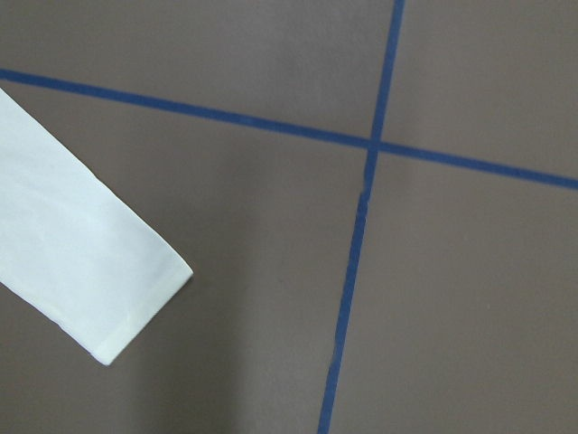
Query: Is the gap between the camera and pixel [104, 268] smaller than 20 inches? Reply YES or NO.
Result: YES
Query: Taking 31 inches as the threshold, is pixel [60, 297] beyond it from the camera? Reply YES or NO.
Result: NO
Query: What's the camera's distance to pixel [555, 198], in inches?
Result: 15.4 inches
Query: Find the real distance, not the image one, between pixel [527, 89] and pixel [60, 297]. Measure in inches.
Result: 18.7 inches
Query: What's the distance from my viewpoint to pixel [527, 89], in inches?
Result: 15.5 inches
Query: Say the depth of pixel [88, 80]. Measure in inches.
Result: 15.3 inches
